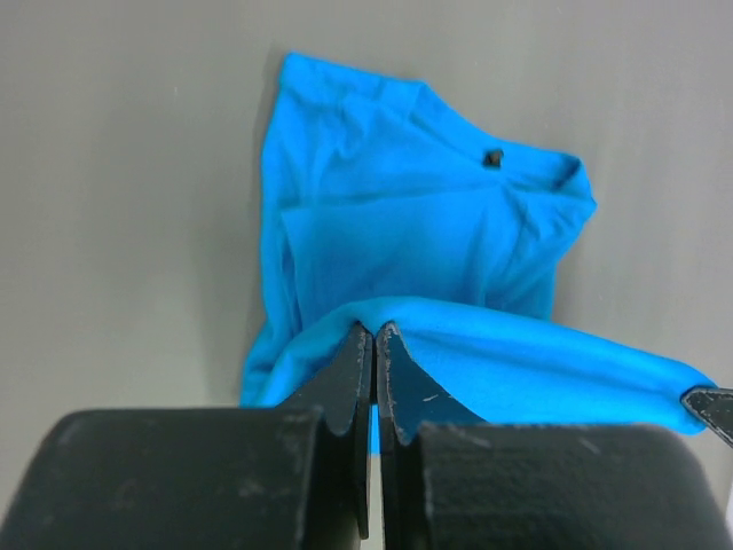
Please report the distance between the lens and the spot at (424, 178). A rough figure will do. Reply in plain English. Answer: From where the picture was taken, the spot at (424, 178) is about 11 inches away.
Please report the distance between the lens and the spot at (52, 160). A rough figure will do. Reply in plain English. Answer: From where the picture was taken, the spot at (52, 160) is about 8 inches away.
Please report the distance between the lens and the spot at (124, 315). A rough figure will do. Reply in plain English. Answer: From where the picture was taken, the spot at (124, 315) is about 9 inches away.
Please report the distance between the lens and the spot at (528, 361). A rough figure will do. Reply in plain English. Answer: From where the picture was taken, the spot at (528, 361) is about 8 inches away.
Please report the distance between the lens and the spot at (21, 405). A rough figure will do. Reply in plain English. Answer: From where the picture was taken, the spot at (21, 405) is about 8 inches away.
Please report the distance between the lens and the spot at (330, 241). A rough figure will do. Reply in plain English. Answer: From where the picture was taken, the spot at (330, 241) is about 10 inches away.
